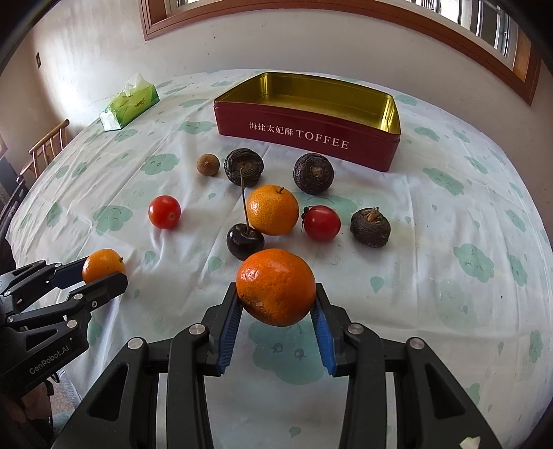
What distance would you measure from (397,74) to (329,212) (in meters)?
0.648

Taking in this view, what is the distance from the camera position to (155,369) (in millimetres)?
61

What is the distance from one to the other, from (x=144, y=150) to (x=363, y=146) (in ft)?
1.003

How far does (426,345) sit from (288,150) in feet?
0.759

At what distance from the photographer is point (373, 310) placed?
0.444 ft

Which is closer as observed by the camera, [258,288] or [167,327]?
[258,288]

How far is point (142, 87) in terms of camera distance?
33.7cm

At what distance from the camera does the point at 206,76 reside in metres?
0.479

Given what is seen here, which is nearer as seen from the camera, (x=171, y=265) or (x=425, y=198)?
(x=171, y=265)

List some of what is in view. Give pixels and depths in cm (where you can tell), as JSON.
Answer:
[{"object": "green tissue pack", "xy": [129, 103], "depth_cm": 32.1}, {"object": "wooden chair", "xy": [45, 145]}, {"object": "red toffee tin", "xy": [311, 137], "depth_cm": 21.9}, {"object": "dark cherry", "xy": [244, 241], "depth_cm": 14.7}]

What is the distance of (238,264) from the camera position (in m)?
0.159

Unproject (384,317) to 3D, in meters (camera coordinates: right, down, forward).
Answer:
(0.079, 0.061, 0.131)

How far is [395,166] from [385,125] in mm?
110

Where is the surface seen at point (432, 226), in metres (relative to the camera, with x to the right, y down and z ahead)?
(0.159, -0.008, 0.173)

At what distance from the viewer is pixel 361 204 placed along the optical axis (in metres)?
0.189

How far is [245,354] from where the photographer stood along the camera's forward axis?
12.3 cm

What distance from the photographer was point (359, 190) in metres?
0.200

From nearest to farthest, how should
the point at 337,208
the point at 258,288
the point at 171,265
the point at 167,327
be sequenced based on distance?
1. the point at 258,288
2. the point at 167,327
3. the point at 171,265
4. the point at 337,208
